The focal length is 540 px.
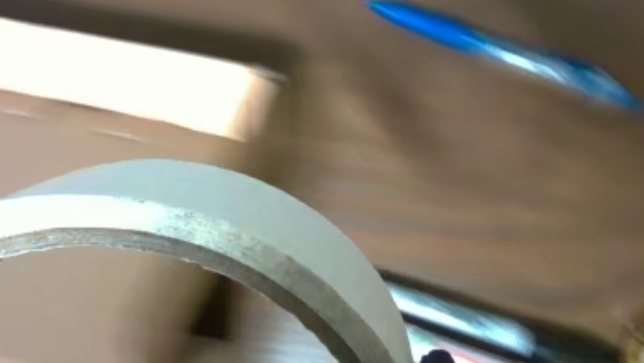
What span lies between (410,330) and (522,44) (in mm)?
155

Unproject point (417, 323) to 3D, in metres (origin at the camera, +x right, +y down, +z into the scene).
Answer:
(0.047, 0.070, 0.261)

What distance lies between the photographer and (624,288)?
9.87 inches

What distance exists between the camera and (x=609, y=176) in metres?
0.256

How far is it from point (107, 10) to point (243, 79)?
10.2 centimetres

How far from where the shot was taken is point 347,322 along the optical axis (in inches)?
2.95

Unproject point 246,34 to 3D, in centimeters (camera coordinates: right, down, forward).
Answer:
(-3.8, -7.7, 29.5)

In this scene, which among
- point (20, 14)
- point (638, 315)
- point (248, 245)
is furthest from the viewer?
point (20, 14)

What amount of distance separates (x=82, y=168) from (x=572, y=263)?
23.9cm

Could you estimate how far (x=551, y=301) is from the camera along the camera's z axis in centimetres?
25.7

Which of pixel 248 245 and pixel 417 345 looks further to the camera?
pixel 417 345

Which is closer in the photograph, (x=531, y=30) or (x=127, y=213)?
(x=127, y=213)

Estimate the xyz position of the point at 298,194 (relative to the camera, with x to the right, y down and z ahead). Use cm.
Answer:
(-1.1, 0.7, 28.4)

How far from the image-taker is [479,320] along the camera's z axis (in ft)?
0.830

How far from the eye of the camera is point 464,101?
0.272m

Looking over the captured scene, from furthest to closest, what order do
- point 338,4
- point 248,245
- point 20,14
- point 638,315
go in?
point 20,14
point 338,4
point 638,315
point 248,245

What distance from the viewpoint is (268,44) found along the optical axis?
293mm

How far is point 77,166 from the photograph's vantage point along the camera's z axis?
0.881 ft

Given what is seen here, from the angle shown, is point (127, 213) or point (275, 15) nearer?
point (127, 213)

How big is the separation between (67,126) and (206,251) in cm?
24.4

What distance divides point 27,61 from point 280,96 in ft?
0.401

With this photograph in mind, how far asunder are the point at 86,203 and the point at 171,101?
0.717 ft

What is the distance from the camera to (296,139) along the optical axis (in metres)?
0.286
